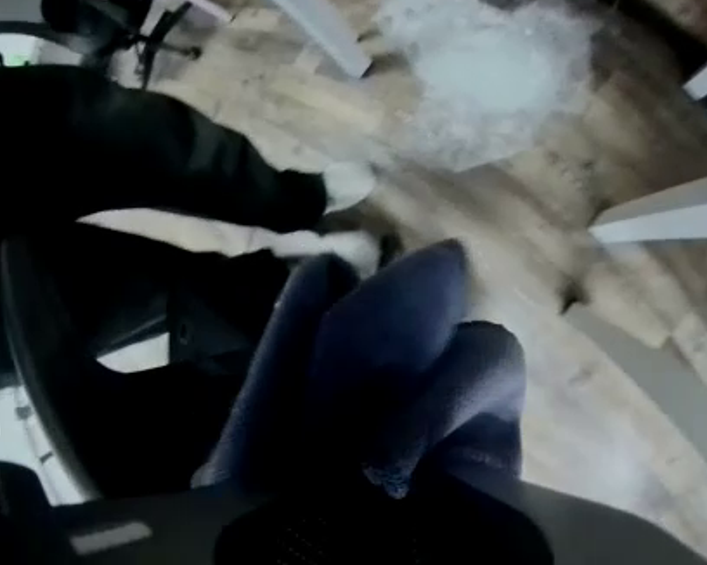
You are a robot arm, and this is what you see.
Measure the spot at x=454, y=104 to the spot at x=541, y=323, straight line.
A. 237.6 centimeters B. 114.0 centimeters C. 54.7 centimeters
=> C
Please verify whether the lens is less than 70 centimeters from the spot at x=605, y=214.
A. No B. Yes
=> B
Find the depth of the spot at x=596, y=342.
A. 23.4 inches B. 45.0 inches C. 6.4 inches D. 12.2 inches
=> D
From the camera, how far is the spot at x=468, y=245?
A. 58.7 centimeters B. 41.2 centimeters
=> A
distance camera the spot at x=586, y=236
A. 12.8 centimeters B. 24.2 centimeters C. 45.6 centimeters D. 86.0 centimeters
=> C
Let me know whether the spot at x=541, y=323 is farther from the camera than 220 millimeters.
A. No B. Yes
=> B
